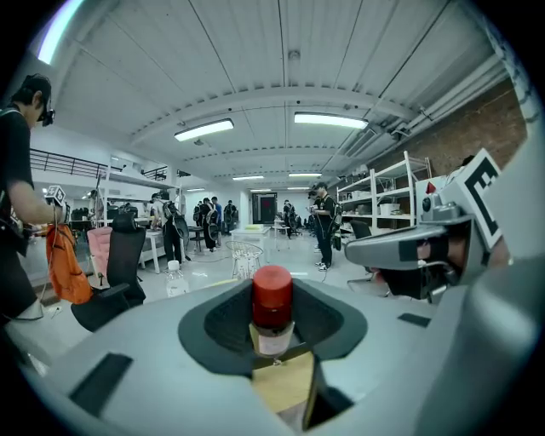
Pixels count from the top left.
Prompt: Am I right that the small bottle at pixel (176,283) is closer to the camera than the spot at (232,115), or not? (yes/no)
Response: yes

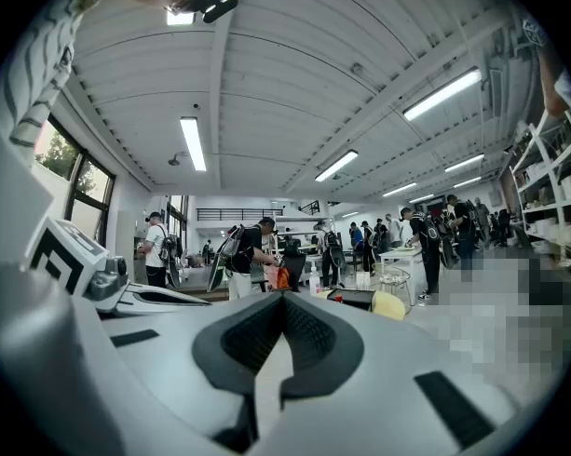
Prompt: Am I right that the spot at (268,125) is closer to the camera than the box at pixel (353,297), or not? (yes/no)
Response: no

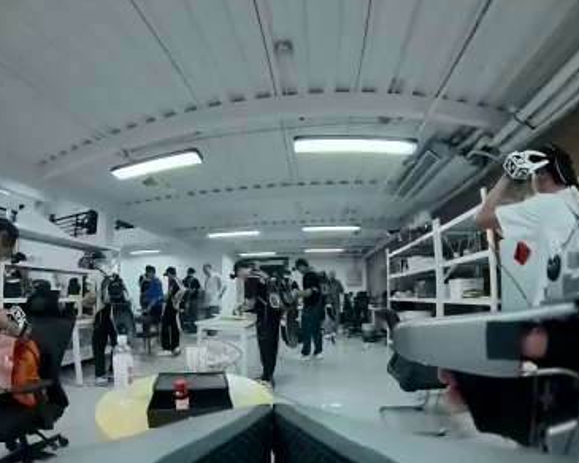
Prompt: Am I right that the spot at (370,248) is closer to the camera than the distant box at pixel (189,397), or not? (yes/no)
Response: no

